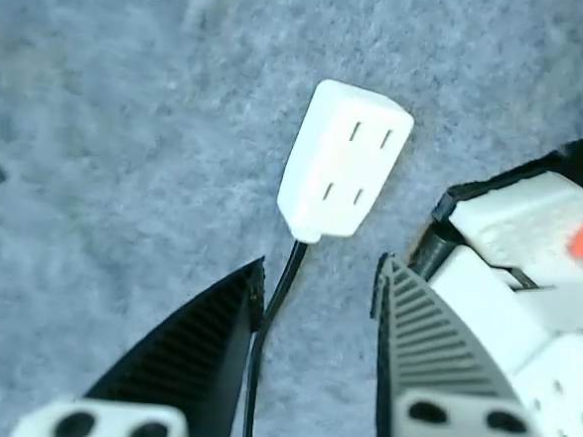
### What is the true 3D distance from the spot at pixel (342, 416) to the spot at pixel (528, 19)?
It's about 0.217 m.

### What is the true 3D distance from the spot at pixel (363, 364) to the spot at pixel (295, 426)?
Estimated: 0.055 m.

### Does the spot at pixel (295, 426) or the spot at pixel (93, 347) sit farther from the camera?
The spot at pixel (295, 426), it's more distant.

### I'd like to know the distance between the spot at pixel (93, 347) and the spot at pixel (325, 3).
Looks like 0.149 m.

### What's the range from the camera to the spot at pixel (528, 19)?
Approximately 0.150 m.

